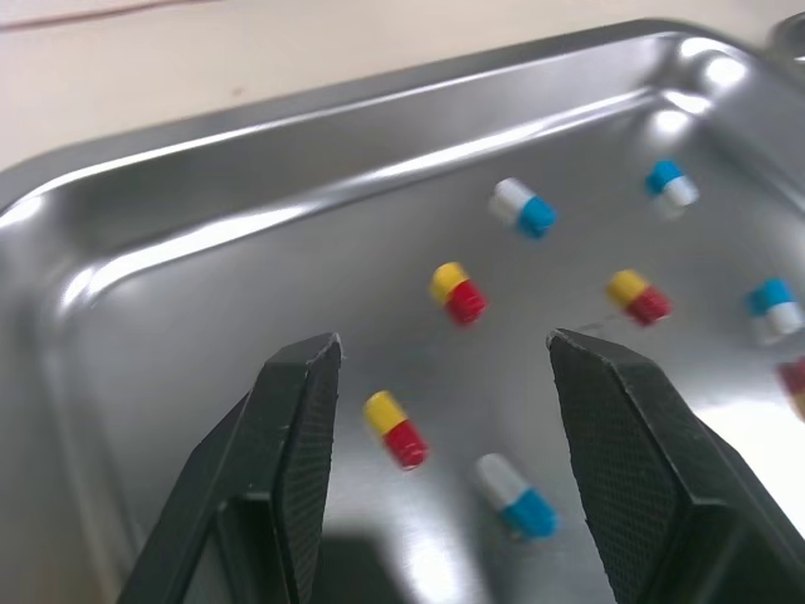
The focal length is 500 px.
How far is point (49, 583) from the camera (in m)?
0.089
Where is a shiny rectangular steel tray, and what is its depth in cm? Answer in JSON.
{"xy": [185, 248], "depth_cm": 14.2}
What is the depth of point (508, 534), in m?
0.114
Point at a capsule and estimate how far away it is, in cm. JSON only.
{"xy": [384, 414], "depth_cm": 12.5}
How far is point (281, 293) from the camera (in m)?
0.141
